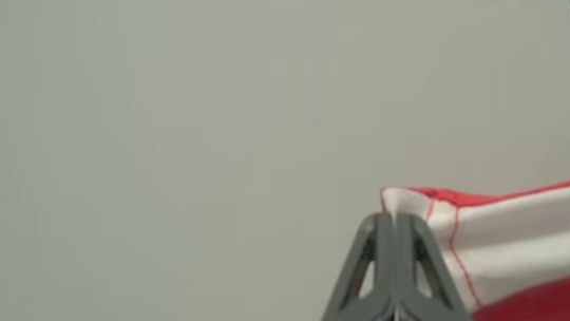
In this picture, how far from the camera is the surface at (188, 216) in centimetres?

~41.6 cm

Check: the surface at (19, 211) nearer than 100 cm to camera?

yes

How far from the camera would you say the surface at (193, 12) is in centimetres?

~42.5 cm

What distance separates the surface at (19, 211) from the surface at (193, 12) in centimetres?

~19.1 cm

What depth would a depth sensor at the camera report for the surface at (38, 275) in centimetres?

~41.2 cm

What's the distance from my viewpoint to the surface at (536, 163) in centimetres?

~42.2 cm

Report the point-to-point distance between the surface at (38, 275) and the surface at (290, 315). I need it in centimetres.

~18.1 cm

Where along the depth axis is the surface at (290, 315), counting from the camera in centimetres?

~41.1 cm

